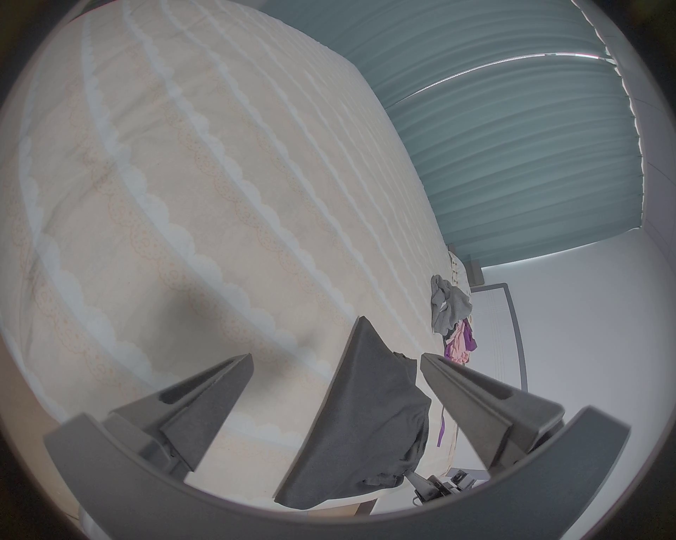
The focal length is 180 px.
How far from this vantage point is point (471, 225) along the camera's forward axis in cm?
139.6

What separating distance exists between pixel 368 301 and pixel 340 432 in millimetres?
174

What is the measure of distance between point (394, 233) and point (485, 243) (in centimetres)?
165.1

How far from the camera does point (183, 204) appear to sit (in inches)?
4.09

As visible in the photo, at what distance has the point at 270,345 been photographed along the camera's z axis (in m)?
0.14

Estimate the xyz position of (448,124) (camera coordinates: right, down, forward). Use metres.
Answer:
(0.806, -1.062, 0.969)

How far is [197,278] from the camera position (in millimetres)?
107

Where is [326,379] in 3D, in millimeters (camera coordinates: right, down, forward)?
(-12, 114, 175)

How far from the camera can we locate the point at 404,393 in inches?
10.86

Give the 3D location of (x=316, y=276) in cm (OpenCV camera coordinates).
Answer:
(-2.3, 0.6, 19.5)

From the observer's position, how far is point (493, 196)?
1.15 metres

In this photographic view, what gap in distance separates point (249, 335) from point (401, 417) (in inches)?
11.88

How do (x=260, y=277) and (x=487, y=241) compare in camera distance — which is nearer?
(x=260, y=277)

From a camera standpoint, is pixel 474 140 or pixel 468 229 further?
pixel 468 229

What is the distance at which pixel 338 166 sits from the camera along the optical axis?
27.6cm

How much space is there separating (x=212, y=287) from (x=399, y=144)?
3.573ft

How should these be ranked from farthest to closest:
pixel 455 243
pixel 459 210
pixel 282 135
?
pixel 455 243 > pixel 459 210 > pixel 282 135

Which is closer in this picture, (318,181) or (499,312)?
(318,181)

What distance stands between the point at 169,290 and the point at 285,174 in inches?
6.31

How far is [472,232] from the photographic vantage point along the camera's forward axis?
143.2 centimetres

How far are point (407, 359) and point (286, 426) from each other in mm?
279

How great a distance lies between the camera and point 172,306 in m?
0.09

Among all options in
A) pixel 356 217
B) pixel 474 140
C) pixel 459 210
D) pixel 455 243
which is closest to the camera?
pixel 356 217
